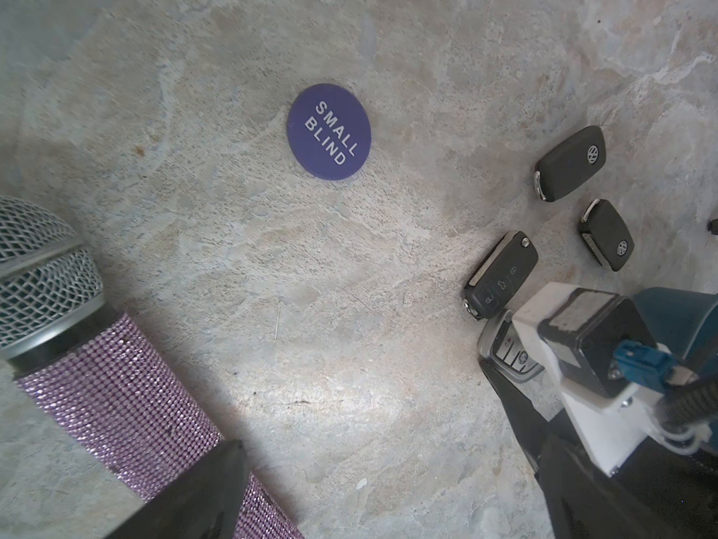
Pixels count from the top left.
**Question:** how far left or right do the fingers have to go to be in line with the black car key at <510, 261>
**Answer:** That's 83 millimetres right.

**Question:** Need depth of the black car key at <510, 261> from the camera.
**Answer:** Looks like 232 millimetres.

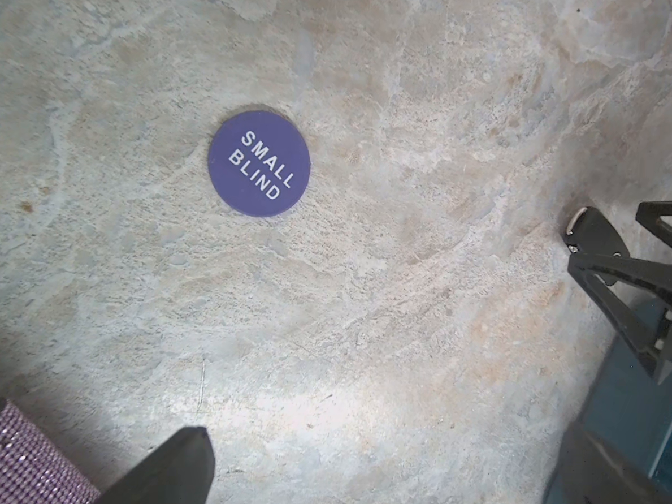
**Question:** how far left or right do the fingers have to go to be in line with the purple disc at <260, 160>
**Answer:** That's 60 millimetres left.

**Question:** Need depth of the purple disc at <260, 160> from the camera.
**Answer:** Looks like 180 millimetres.

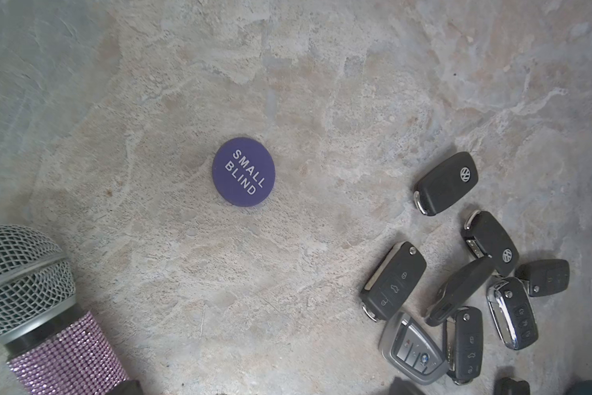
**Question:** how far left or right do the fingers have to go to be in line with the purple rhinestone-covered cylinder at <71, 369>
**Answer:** That's 99 millimetres left.

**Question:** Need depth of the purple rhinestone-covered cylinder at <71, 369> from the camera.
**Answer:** Looks like 135 millimetres.

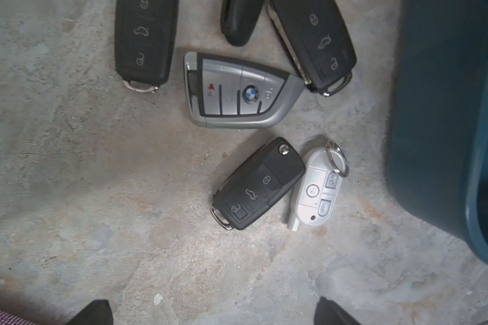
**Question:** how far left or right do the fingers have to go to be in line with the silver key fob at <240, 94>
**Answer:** That's 15 millimetres right.

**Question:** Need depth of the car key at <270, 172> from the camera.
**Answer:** Looks like 150 millimetres.

